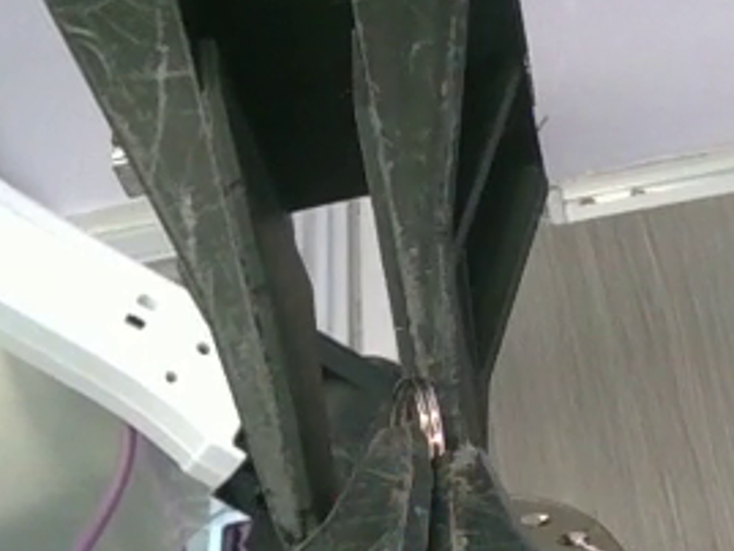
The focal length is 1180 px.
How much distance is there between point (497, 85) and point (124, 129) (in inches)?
2.51

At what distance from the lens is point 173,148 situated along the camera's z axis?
0.166m

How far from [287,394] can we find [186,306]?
0.342 metres

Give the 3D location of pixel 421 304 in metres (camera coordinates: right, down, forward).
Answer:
(0.008, 0.004, 0.160)

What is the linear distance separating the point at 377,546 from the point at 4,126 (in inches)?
29.19

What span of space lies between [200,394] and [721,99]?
0.456 meters

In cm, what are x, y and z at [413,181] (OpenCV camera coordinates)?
(0.7, -1.3, 16.1)

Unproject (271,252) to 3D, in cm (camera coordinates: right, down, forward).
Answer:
(-1.3, -0.3, 17.1)

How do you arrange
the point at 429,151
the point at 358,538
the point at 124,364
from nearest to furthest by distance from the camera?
the point at 358,538 < the point at 429,151 < the point at 124,364

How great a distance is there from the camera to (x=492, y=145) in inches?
7.41

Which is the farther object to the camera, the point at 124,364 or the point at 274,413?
the point at 124,364

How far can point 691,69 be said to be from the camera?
2.505ft

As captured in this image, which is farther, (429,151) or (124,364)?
(124,364)

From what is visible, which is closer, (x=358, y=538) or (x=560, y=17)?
(x=358, y=538)

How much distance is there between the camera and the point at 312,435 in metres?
0.165

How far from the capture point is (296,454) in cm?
16.1

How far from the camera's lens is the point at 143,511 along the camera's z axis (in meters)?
0.668

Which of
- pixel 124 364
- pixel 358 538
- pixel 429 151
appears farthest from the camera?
pixel 124 364

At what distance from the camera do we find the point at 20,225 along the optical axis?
1.600 feet

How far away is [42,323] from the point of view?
475 millimetres

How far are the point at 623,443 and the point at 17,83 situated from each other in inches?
17.38

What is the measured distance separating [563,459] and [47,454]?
1.019ft

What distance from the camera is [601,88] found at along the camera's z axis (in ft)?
2.548
